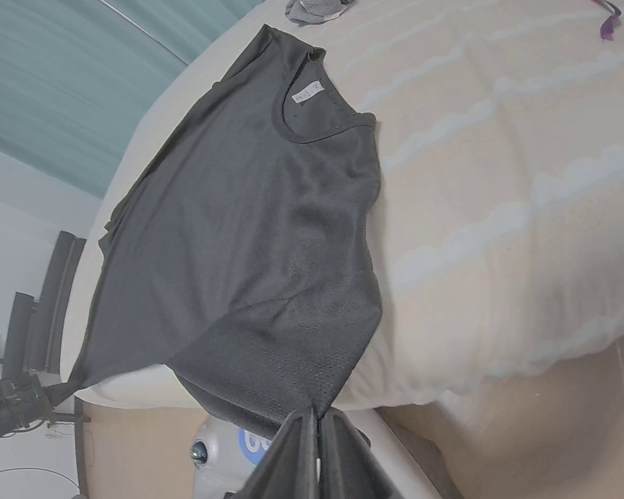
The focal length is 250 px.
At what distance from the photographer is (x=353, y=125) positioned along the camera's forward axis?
0.18 m

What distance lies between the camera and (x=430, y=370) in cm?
11.4

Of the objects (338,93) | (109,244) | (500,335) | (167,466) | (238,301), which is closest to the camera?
(500,335)

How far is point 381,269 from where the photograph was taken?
136 mm

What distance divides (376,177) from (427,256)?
63mm

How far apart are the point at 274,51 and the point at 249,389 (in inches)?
17.11

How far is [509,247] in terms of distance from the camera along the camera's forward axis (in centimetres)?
10.4

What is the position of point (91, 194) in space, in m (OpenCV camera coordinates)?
(-2.228, -0.625, 2.041)

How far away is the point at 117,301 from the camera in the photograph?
332mm

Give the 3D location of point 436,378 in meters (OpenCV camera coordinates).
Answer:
(0.067, 0.067, 0.114)

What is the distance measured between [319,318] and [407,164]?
0.11 metres

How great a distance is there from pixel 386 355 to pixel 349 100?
212mm

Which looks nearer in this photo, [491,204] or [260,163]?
[491,204]

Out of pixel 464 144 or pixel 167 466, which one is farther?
pixel 167 466

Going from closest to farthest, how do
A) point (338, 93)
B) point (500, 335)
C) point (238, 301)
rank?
point (500, 335), point (238, 301), point (338, 93)

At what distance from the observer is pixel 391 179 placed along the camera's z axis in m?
0.16

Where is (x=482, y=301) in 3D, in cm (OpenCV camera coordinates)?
(8.3, 2.3, 10.6)

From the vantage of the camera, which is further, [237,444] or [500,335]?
[237,444]

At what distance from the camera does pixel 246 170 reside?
0.800 feet

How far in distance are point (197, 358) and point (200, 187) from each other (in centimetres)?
21.7

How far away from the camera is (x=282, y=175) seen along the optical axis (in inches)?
7.99

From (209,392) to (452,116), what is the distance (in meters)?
0.24

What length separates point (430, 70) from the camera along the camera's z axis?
0.17 meters
